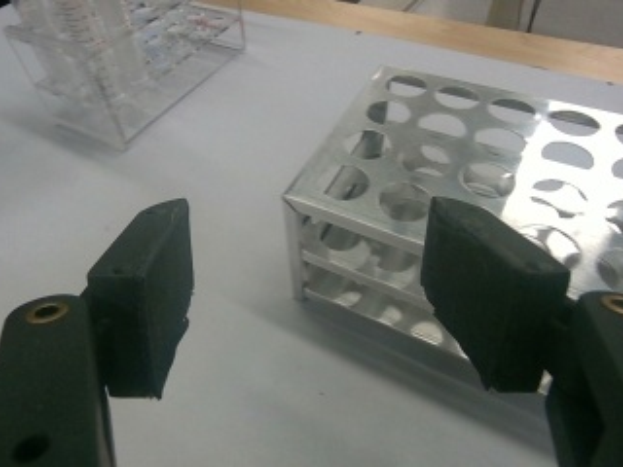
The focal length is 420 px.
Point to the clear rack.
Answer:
(117, 59)

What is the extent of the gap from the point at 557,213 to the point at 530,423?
8.8cm

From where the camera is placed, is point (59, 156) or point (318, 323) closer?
point (318, 323)

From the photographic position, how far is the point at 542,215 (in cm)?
14.6

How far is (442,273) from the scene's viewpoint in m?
0.10

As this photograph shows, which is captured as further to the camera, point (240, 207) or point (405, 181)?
point (240, 207)

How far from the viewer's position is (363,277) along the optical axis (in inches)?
6.67

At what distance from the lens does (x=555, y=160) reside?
0.574 feet

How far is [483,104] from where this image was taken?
7.36 inches

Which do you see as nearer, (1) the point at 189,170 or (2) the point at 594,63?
(1) the point at 189,170

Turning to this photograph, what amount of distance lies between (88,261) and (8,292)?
44 millimetres

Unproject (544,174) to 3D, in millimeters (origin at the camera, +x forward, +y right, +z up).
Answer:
(159, 83, 21)

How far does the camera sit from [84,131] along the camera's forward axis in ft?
0.98

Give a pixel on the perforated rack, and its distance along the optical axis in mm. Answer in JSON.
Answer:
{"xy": [487, 195], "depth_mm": 152}

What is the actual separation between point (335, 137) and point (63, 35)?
20.8cm

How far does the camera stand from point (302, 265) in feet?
0.62

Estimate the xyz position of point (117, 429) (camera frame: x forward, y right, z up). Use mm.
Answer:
(171, -82, -83)

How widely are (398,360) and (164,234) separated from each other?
138 millimetres

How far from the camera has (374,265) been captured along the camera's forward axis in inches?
6.71
